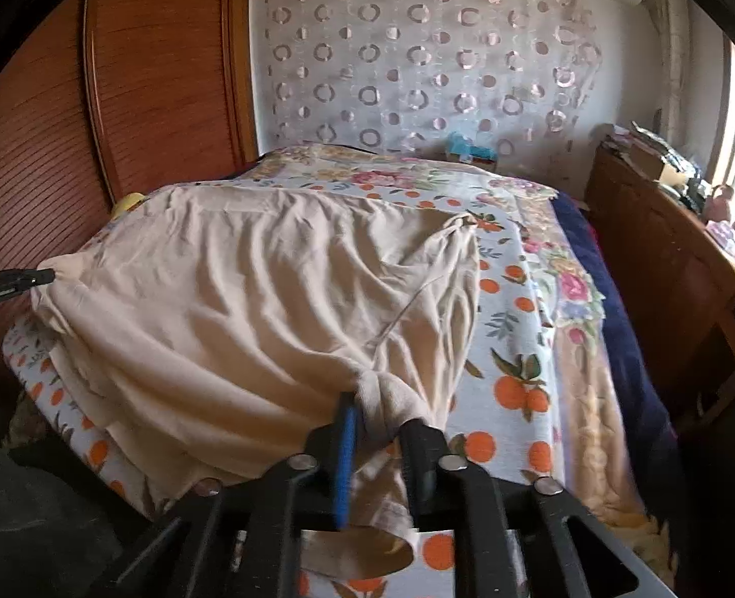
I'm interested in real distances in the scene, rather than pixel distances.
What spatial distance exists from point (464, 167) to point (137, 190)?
130.4 cm

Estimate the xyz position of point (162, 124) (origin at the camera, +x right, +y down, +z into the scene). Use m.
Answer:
(-0.722, -0.629, 0.816)

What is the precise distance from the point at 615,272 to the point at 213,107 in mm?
1931

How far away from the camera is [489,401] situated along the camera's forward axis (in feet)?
0.613

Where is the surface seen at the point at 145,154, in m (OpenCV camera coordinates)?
(-0.751, -0.505, 0.797)

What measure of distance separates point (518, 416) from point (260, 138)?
2426 millimetres

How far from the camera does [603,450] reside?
1.219 feet

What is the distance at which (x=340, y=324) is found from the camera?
227 millimetres

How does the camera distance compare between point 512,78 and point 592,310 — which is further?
point 512,78

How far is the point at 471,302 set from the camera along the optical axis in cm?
24.6

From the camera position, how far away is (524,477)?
0.480ft

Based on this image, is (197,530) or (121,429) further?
(121,429)

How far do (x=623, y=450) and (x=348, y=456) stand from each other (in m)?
0.576

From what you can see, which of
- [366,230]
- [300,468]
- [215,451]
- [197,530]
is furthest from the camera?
[366,230]

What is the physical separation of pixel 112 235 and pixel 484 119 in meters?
1.917

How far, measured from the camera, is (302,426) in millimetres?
157

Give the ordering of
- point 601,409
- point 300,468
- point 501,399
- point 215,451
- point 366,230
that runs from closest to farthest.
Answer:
point 300,468 → point 215,451 → point 501,399 → point 366,230 → point 601,409

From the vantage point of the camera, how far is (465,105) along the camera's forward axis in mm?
1588

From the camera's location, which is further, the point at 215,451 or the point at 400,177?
the point at 400,177

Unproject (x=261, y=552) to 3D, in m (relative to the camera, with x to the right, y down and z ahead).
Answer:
(-0.020, 0.047, 0.043)

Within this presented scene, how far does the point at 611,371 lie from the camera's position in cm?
49.6

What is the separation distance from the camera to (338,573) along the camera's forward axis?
0.377 feet

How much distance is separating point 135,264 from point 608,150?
2.085 m
